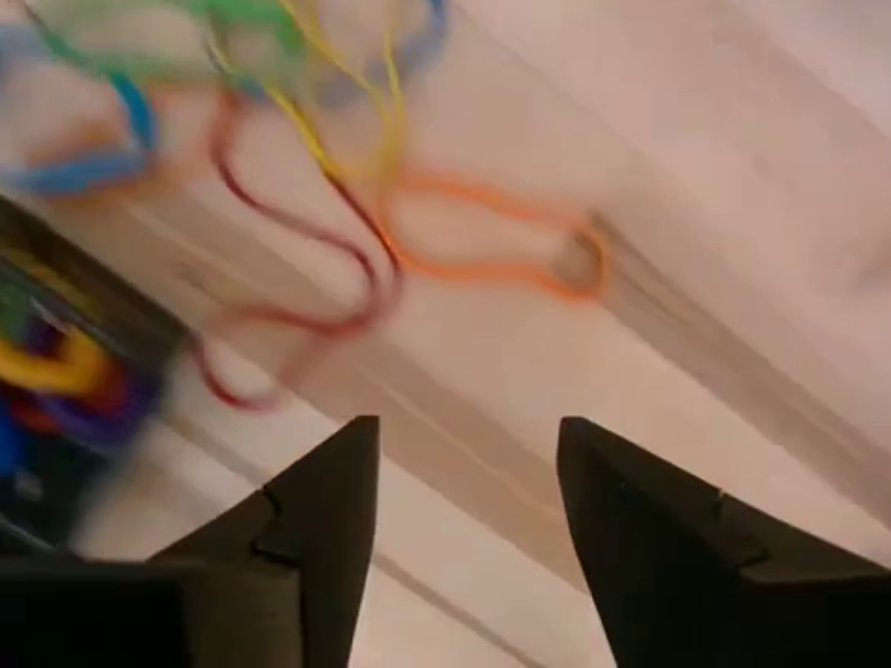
what is distance of the black basket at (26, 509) to the camera
23.1 cm
What left/right and up/down correction puts the black basket dead ahead of the jaws?
left 16.0 cm / down 8.7 cm
